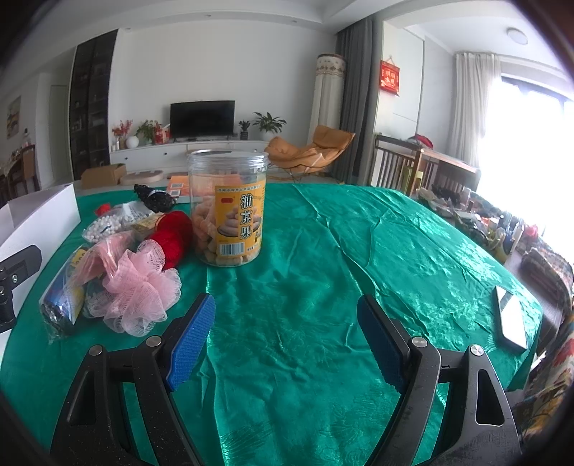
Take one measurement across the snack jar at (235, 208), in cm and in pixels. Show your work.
Physical size ≈ 10.6 cm
Opposite edges: (190, 207), (263, 210)
Size in the image = sqrt((263 - 190)^2 + (210 - 207)^2) = 73 px
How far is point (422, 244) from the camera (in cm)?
42.4
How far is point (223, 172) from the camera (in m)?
0.270
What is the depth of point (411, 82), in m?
2.123
